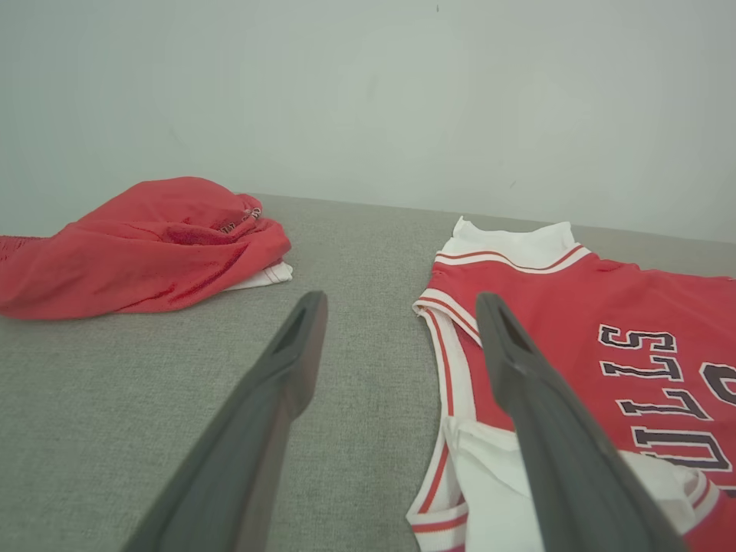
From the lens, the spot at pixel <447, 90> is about 0.59 m away.
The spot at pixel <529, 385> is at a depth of 0.07 m.
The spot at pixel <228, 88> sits 0.59 m from the camera.
